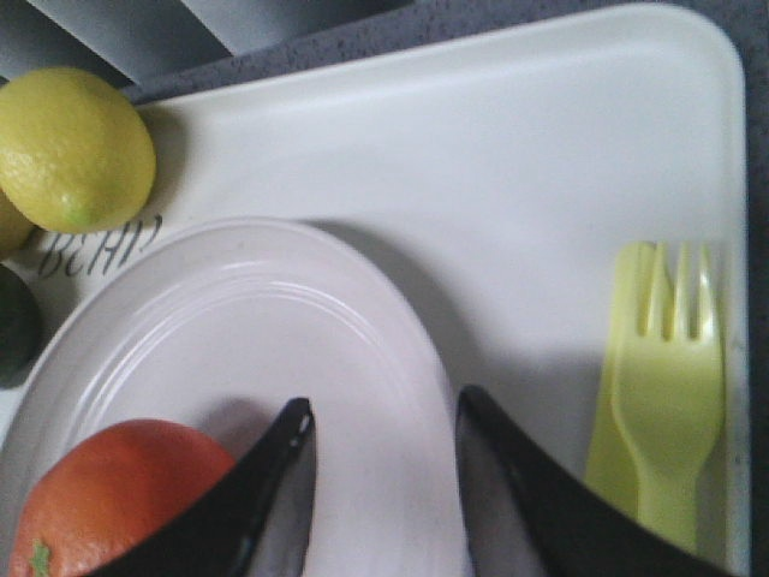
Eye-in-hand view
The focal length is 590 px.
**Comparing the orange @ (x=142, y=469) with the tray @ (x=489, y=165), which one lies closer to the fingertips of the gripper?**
the orange

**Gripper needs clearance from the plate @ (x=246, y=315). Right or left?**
right

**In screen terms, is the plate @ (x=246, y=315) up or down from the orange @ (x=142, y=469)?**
up

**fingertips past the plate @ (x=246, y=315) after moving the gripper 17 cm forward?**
yes

